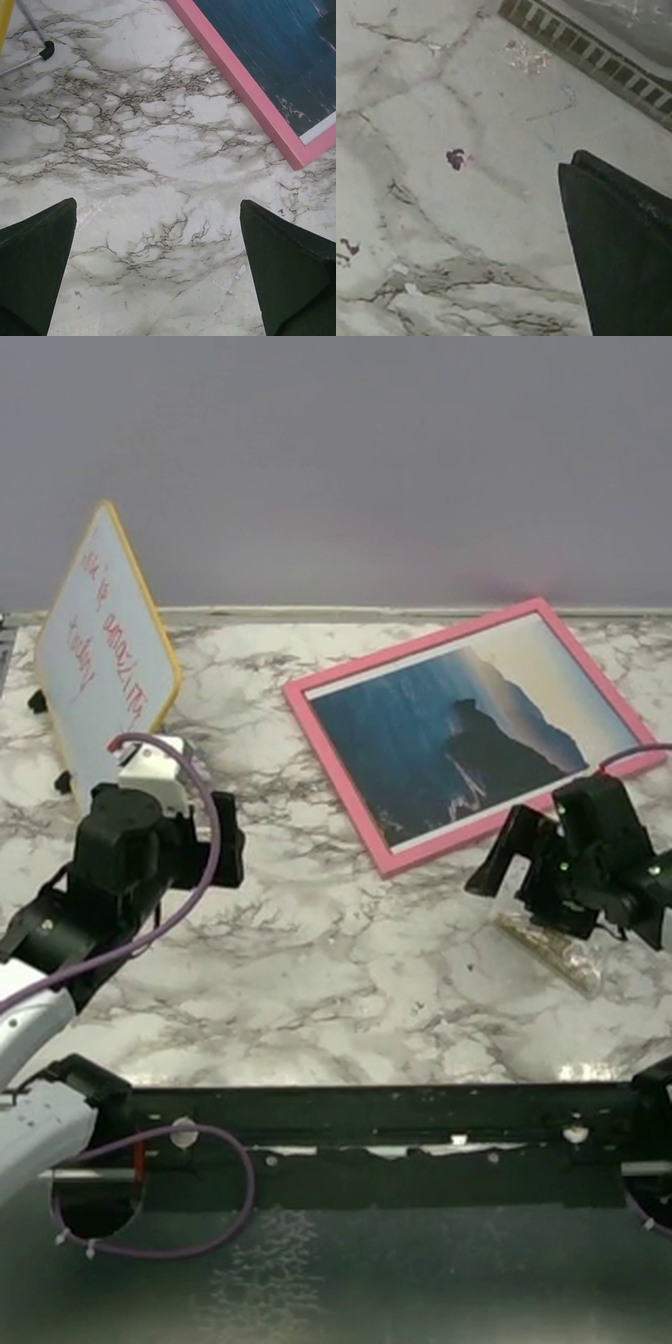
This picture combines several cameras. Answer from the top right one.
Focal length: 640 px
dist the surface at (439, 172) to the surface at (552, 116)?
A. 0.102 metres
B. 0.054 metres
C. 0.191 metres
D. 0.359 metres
B.
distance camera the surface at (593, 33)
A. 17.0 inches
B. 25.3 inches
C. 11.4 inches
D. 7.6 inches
D.
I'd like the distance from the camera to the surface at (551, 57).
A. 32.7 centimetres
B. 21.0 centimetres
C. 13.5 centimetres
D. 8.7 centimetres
B.
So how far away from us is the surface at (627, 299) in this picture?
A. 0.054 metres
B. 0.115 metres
B.
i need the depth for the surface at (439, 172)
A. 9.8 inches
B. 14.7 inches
A.
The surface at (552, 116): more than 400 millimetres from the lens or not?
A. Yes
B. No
B.
